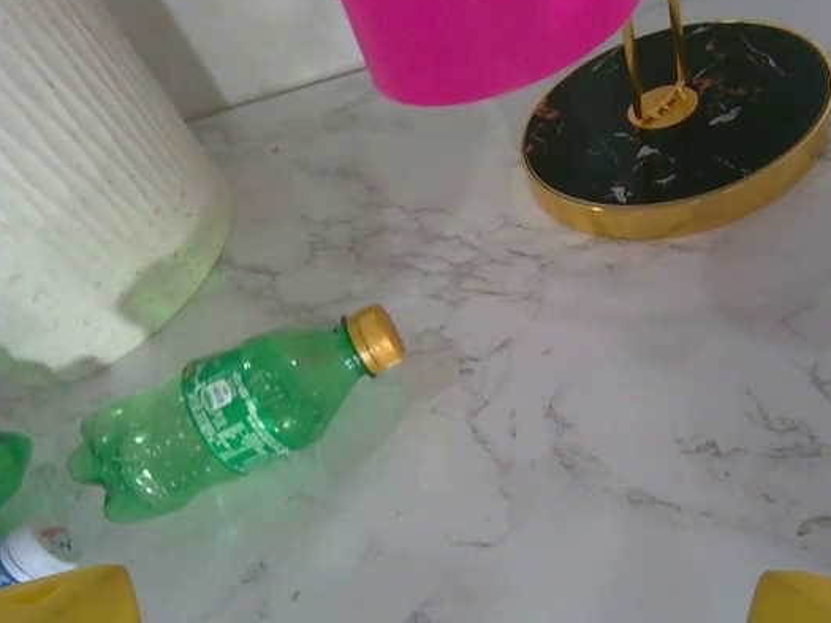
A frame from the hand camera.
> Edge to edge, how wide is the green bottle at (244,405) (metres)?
0.054 m
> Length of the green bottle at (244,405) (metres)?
0.152 m
